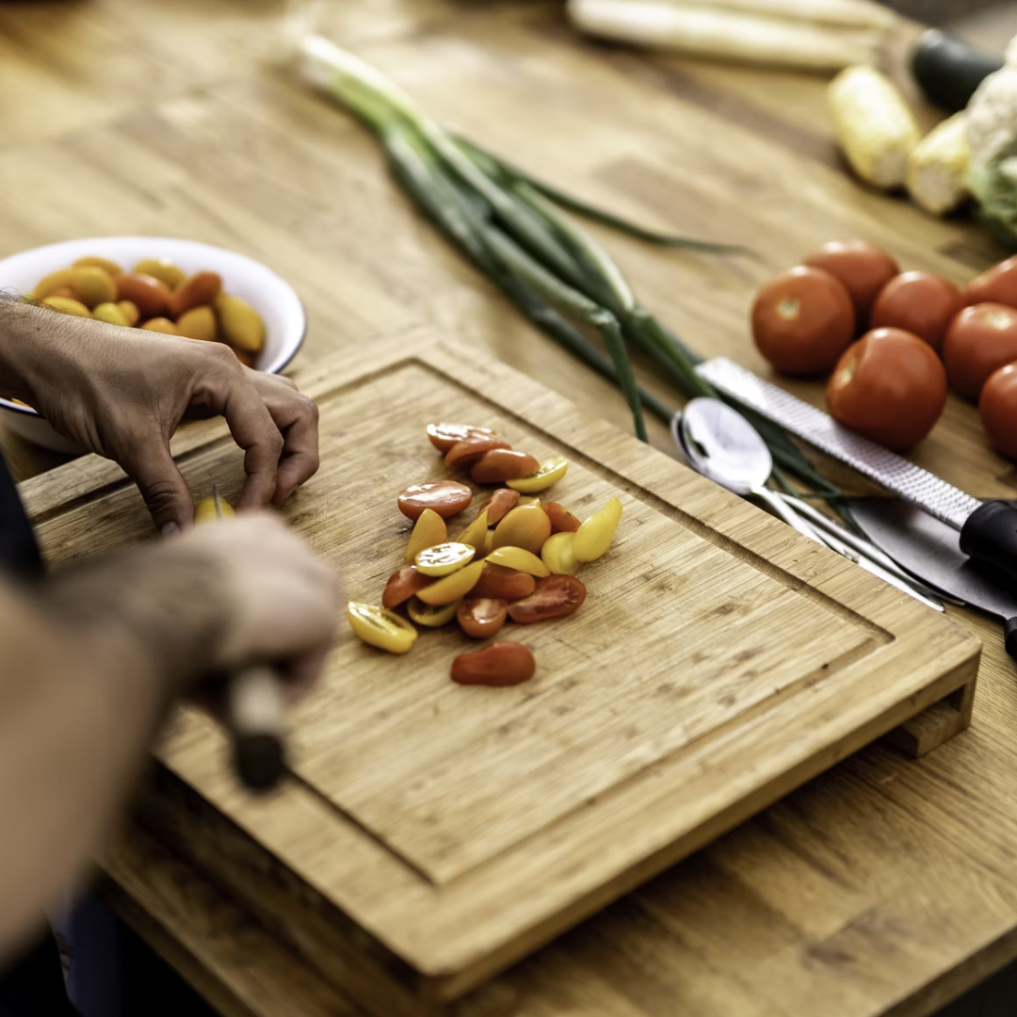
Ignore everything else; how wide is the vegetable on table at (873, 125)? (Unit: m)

0.05 m.

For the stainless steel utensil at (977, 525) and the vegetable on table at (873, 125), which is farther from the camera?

The vegetable on table.

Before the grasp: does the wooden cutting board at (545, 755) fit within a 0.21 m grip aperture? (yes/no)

No.

